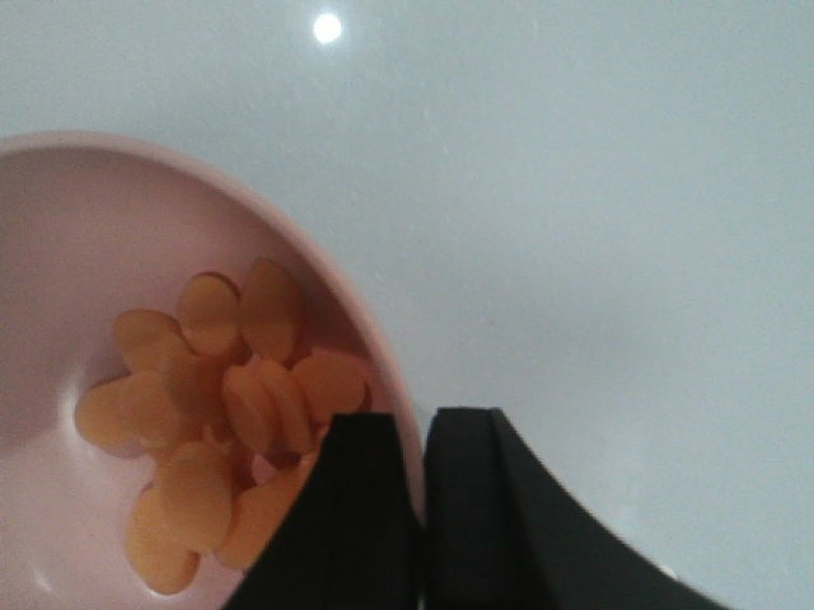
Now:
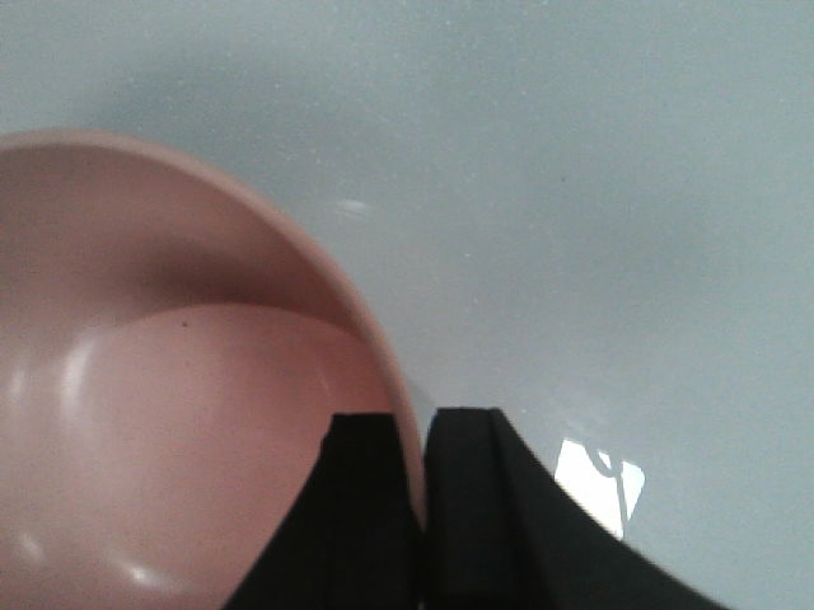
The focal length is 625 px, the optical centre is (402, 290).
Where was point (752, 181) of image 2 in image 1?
[670, 293]
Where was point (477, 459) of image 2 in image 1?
on the gripper
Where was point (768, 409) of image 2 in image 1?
[743, 503]
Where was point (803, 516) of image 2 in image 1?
[804, 603]
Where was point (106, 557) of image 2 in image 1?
out of view
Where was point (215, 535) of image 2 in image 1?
out of view
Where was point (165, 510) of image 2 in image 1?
out of view
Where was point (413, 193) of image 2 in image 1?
hidden
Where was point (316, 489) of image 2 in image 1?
on the gripper
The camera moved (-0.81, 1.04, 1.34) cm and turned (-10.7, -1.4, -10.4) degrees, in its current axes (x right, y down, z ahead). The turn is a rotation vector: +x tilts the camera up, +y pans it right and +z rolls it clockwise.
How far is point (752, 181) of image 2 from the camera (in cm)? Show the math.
Same point in image 1: (670, 293)
Lens distortion: small
Without the rotation = (670, 293) rotated by (10.7, 1.4, 10.4) degrees = (696, 226)
Parallax in x = 696 − 752 = -56 px
Pixels from centre = 696 − 402 = 294 px
Depth = (focal length × move right − pixels from centre × move ahead) / parallax = (625 × (-0.81) − 294 × 1.34) / (-56) = (-506.25 − 393.96) / (-56) = -900.21 / (-56) = 16.1 cm
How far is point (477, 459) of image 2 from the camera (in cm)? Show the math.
Same point in image 1: it moves with the camera, so can't triangulate
Depth by eye ≈ 9.5 cm
